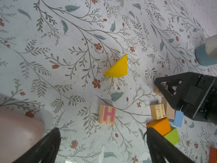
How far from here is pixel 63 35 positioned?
0.171 metres

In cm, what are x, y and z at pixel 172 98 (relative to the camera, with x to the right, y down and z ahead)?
(12.1, 3.0, 17.9)

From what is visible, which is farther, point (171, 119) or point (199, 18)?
point (199, 18)

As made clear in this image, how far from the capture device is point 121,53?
8.60 inches

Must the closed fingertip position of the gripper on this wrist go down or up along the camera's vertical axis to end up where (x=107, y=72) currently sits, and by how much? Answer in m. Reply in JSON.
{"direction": "up", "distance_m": 0.065}

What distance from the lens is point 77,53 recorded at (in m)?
0.176

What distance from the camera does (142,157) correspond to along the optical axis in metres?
0.198

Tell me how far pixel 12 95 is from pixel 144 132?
0.253m

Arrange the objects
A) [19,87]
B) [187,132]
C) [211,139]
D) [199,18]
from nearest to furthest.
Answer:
[19,87]
[187,132]
[211,139]
[199,18]

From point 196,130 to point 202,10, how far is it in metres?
0.455

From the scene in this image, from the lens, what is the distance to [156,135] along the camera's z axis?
0.263 ft

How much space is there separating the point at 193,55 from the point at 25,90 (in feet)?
1.618

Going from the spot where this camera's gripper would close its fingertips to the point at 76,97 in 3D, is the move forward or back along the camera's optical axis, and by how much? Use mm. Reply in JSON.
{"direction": "forward", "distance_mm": 69}

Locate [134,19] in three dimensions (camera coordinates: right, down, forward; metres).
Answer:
(0.071, -0.162, 0.254)

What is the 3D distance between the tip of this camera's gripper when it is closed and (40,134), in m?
0.090

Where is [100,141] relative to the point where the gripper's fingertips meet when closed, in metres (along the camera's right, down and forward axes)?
(-0.010, 0.054, 0.074)

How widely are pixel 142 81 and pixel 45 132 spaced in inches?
8.51

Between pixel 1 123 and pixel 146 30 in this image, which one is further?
pixel 146 30

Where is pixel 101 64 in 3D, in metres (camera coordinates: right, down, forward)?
(-0.015, -0.033, 0.193)

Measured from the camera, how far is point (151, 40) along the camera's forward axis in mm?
267

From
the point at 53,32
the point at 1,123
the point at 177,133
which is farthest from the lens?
the point at 177,133

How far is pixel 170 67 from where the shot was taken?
28.3cm

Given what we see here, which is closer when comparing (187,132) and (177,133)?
(177,133)

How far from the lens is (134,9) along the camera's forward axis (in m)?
0.260

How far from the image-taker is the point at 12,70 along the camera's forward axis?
0.132 metres

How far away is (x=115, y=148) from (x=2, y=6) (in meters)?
0.302

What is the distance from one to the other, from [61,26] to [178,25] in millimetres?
388
